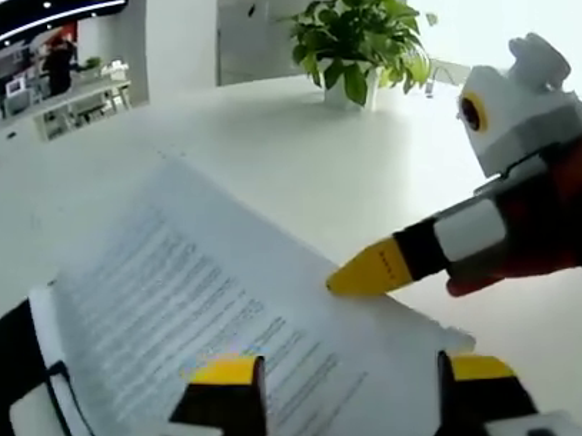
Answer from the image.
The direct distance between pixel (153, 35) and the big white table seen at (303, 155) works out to 2.520 m.
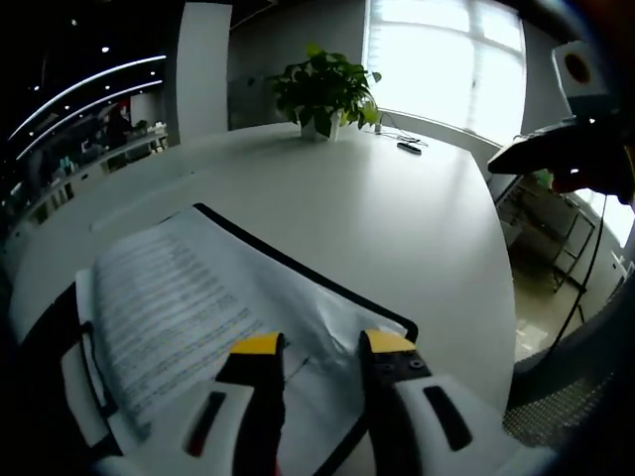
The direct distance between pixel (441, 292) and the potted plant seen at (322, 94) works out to 0.621 m.
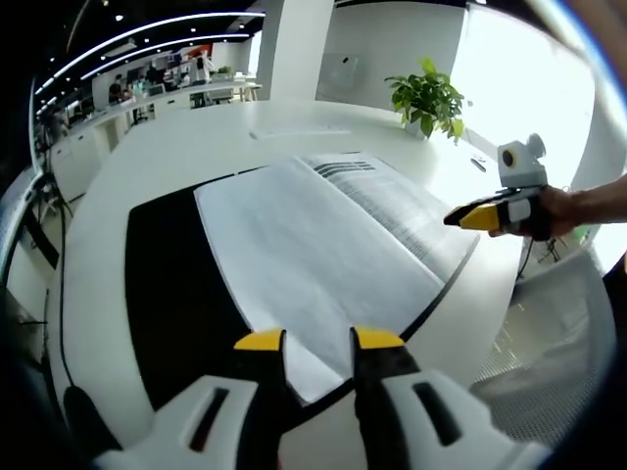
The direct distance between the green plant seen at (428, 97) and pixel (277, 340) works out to 0.923 m.
